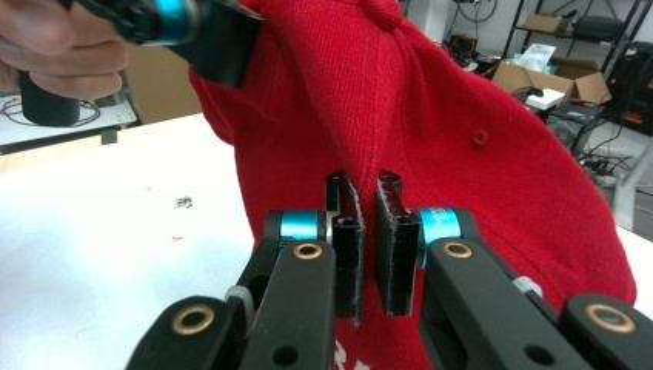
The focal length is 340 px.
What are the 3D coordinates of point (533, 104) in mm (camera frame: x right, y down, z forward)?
(904, -351, 1450)

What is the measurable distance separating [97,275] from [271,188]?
0.22 m

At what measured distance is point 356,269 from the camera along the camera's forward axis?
8.7 centimetres

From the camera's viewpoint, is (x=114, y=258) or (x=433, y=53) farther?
(x=114, y=258)

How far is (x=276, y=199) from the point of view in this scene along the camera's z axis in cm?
15.5

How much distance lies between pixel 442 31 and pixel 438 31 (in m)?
0.07

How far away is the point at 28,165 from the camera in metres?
0.41

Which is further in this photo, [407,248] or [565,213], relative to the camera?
[565,213]

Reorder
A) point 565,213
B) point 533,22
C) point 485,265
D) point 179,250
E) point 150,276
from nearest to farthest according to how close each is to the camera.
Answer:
point 485,265, point 565,213, point 150,276, point 179,250, point 533,22

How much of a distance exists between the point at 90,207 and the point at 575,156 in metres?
1.88

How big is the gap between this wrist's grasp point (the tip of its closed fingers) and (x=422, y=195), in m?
0.04

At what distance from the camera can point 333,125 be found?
10.7cm

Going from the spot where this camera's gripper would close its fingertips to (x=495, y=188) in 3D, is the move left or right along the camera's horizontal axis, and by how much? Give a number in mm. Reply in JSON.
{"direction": "right", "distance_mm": 63}

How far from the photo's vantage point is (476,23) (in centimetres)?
303.2

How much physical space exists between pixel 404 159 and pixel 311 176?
39 mm

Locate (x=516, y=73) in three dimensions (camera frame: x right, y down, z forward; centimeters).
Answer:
(131.5, -76.8, 229.6)

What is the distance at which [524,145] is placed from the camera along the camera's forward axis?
5.74 inches

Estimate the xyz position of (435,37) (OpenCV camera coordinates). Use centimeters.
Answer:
(96.4, -130.0, 295.4)

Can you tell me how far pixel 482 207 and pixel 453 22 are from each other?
11.693ft

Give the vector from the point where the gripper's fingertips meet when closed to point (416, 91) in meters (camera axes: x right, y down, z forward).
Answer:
(0.029, -0.045, 0.028)

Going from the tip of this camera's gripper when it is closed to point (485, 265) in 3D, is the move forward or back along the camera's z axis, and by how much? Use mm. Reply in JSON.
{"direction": "back", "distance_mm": 48}

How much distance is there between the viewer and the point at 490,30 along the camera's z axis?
2956 mm

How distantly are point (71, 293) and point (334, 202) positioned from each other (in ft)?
0.89

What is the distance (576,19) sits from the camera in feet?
8.12

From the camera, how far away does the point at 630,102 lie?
2.18 meters

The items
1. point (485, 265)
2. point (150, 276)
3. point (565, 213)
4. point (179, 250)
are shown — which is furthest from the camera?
point (179, 250)

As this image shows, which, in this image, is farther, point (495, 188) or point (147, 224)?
point (147, 224)
